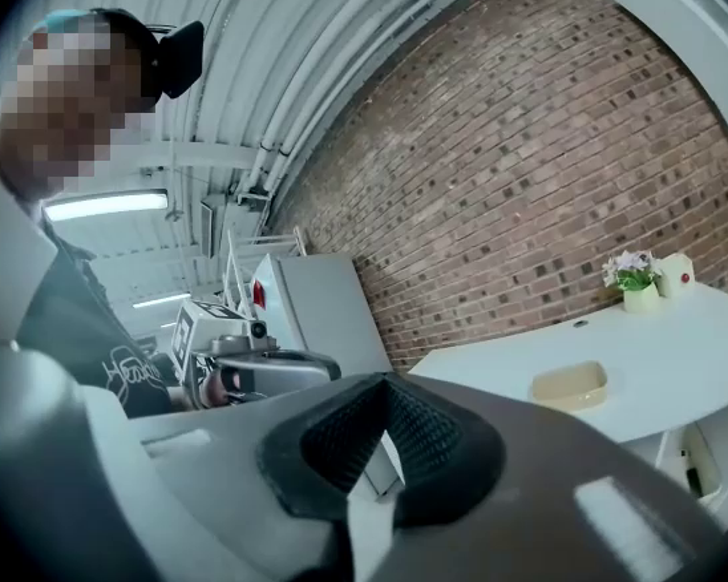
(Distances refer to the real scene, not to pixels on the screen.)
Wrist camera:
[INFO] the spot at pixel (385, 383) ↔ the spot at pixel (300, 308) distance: 95.0 cm.
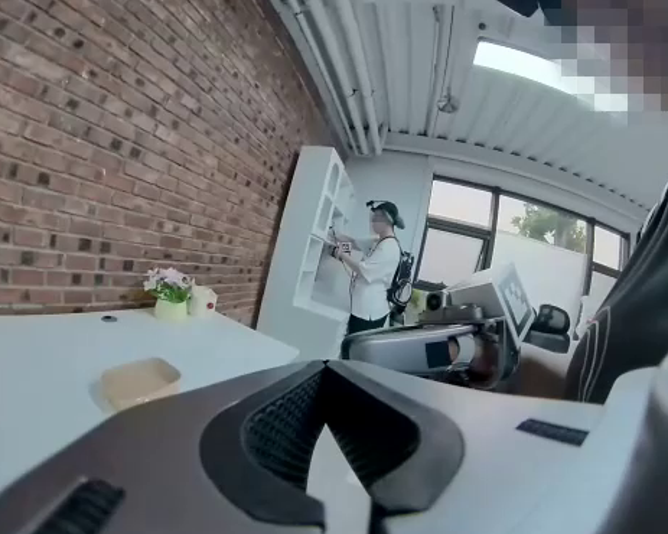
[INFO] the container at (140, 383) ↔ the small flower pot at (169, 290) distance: 41.1 cm.
